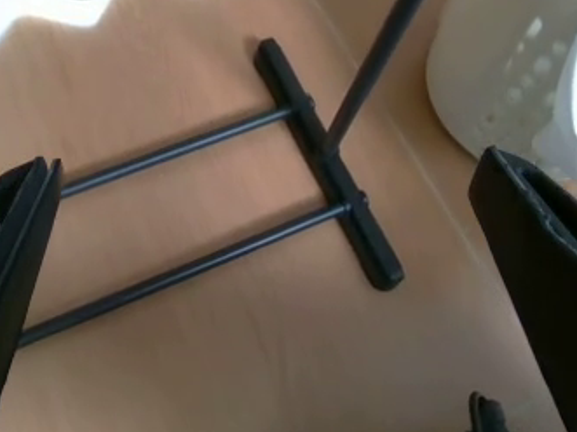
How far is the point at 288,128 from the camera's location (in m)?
0.845

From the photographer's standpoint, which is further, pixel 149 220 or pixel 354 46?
pixel 354 46

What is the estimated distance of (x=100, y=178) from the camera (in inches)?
29.49

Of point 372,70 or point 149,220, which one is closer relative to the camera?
point 372,70

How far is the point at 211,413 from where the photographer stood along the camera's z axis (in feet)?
2.260

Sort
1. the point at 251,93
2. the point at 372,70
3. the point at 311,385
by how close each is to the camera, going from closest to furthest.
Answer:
the point at 372,70 → the point at 311,385 → the point at 251,93

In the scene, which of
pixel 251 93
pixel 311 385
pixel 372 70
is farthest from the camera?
pixel 251 93

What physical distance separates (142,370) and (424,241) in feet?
1.370

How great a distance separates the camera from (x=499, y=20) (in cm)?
66.8

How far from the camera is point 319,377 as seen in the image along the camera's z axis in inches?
28.73

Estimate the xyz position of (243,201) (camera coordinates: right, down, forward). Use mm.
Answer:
(-65, -21, 795)

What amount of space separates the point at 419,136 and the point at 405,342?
1.017 ft

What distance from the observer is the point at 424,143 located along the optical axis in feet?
2.889

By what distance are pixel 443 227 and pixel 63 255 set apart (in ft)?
1.714

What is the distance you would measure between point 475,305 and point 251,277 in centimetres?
30.1

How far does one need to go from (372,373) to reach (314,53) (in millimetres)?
490

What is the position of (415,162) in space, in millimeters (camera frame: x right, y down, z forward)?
(183, -79, 866)

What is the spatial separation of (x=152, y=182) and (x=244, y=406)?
321mm

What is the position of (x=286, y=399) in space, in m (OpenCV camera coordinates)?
(-0.005, 0.225, 0.712)

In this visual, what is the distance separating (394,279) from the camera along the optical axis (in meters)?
0.765

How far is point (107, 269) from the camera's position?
28.64 inches

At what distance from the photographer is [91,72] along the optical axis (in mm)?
829
